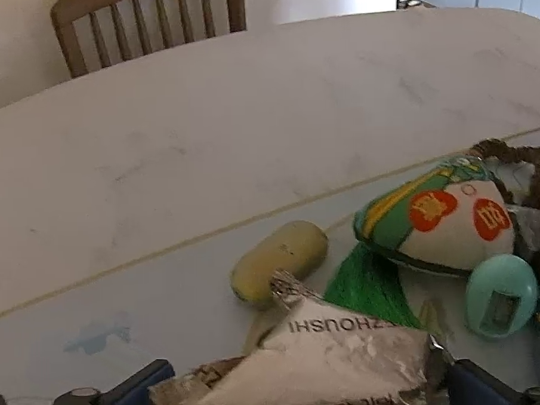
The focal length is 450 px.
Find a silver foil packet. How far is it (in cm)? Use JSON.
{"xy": [317, 386], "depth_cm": 12.1}
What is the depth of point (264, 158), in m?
0.273
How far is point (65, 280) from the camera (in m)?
0.211
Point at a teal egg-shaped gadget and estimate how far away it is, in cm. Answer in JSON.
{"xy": [499, 299], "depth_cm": 16.2}
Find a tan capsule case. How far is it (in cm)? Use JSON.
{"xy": [278, 263], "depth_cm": 19.3}
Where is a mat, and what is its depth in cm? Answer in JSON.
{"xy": [19, 338], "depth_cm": 18.7}
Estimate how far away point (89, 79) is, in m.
0.383
